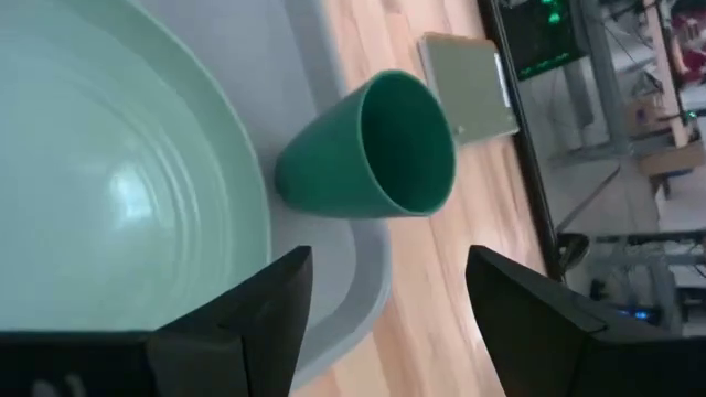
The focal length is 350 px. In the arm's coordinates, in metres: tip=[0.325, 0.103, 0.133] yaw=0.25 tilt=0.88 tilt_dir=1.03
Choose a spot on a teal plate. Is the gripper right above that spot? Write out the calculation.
Teal plate: at (136, 216)
Spot straight below the gripper: (229, 267)
Error right in the picture ≈ -0.048 m
Error up in the picture ≈ 0.026 m
Picture right, in the arm's axes = (cos(yaw), sin(yaw)) = (cos(0.25), sin(0.25)) = (0.969, 0.247)
Picture up, in the arm's axes = (-sin(yaw), cos(yaw)) = (-0.247, 0.969)
Move = error right × picture right + error up × picture up = -0.048 × (0.969, 0.247) + 0.026 × (-0.247, 0.969) = (-0.053, 0.013) m
Target = tip + move = (0.325, 0.103) + (-0.053, 0.013) = (0.272, 0.116) m
Length of the move = √((-0.053)² + 0.013²) = 0.055 m
Lined up (within 0.02 m)? 0.055 ≥ 0.02, so no
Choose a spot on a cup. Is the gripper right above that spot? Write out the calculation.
Cup: at (366, 167)
Spot straight below the gripper: (229, 267)
Error right in the picture ≈ 0.029 m
Error up in the picture ≈ 0.046 m
Picture right, in the arm's axes = (cos(yaw), sin(yaw)) = (cos(0.25), sin(0.25)) = (0.969, 0.247)
Picture up, in the arm's axes = (-sin(yaw), cos(yaw)) = (-0.247, 0.969)
Move = error right × picture right + error up × picture up = 0.029 × (0.969, 0.247) + 0.046 × (-0.247, 0.969) = (0.017, 0.052) m
Target = tip + move = (0.325, 0.103) + (0.017, 0.052) = (0.342, 0.155) m
Length of the move = √(0.017² + 0.052²) = 0.055 m
Lined up (within 0.02 m)? 0.055 ≥ 0.02, so no
